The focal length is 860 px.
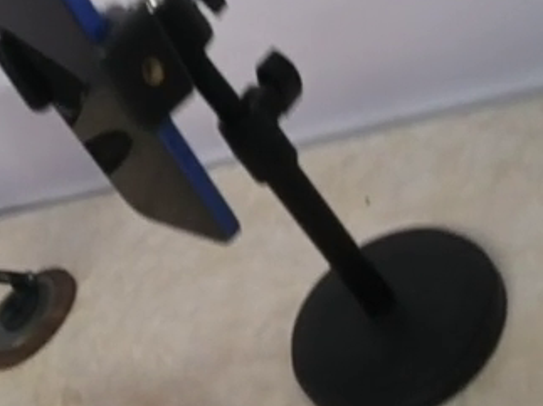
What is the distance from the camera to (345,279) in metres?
0.397

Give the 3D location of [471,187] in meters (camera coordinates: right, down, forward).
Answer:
(0.110, -0.009, 0.469)

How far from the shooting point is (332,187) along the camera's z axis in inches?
21.32

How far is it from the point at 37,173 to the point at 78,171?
0.051 metres

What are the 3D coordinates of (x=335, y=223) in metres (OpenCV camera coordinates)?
(0.028, 0.009, 0.379)

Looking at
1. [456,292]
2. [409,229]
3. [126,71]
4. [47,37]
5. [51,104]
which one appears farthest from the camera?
[409,229]

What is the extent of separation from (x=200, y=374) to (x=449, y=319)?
159 mm

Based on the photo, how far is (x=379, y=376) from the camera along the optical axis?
392mm

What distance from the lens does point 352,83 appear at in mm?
578

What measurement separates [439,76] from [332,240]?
21.4 centimetres

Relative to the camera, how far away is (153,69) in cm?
27.3

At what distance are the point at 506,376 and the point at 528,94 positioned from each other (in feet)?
0.710

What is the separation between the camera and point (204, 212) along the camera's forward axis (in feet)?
1.034

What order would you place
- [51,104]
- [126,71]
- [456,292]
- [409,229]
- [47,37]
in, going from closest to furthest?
[126,71]
[47,37]
[51,104]
[456,292]
[409,229]

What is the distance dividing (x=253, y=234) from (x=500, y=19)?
0.671ft

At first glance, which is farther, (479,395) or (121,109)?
(479,395)

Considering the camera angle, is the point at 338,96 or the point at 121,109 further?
the point at 338,96

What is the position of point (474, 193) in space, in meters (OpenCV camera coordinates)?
(0.111, -0.005, 0.464)

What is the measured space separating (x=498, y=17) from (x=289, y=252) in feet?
0.621

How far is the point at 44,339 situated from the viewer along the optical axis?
0.598m

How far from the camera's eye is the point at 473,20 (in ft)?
1.674

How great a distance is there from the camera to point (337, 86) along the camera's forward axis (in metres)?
0.585

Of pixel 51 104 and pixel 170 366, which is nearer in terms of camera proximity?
pixel 51 104
